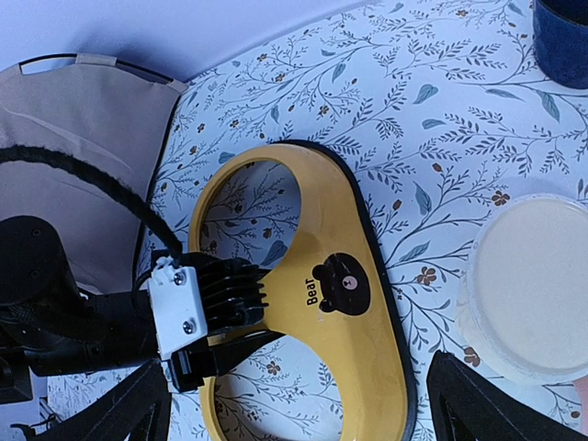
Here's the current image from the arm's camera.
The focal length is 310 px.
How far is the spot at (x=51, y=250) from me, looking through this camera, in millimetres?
About 125 millimetres.
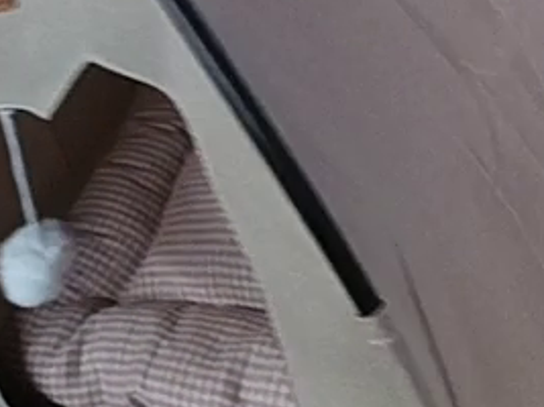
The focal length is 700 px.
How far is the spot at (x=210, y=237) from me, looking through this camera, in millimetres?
About 420 millimetres.
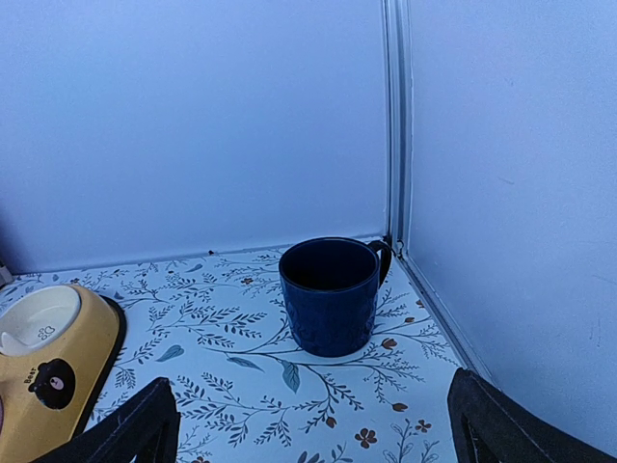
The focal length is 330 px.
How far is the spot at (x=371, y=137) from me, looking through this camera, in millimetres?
About 474 millimetres.
